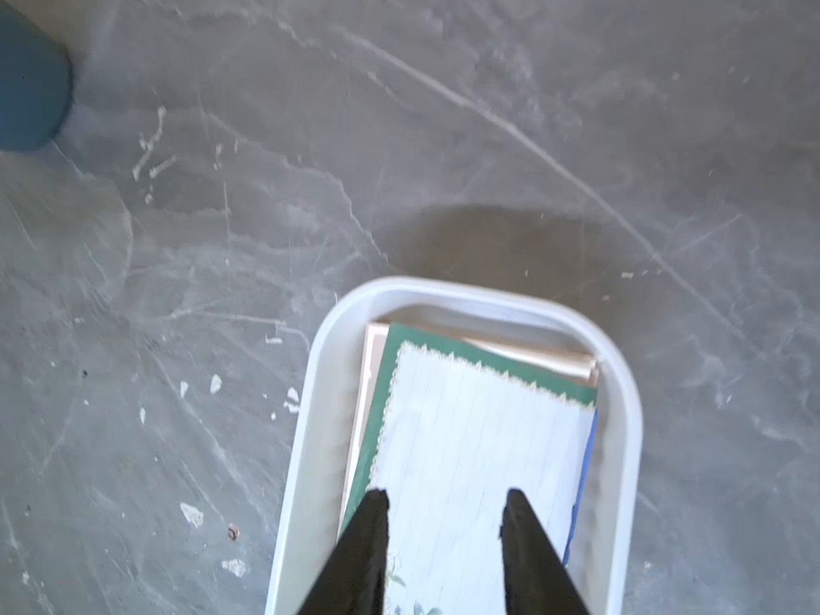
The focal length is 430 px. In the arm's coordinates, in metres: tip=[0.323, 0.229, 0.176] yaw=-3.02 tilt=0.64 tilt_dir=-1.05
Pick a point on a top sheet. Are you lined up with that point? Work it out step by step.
Top sheet: at (478, 447)
Where the gripper would land if lowered straight down: (503, 411)
Gap right in the image: about -0.012 m
Gap up in the image: about -0.017 m
Image right, in the arm's axes = (cos(yaw), sin(yaw)) = (cos(-3.02), sin(-3.02)) = (-0.993, -0.121)
Image up, in the arm's axes = (-sin(yaw), cos(yaw)) = (0.121, -0.993)
Move = gap right * image right + gap up * image up = -0.012 * (-0.993, -0.121) + (-0.017) * (0.121, -0.993) = (0.010, 0.018) m
New position = tip + move = (0.323, 0.229) + (0.010, 0.018) = (0.333, 0.247) m
Distance to move = sqrt(0.010^2 + 0.018^2) = 0.021 m
Lined up (within 0.02 m)? 0.021 >= 0.02, so no
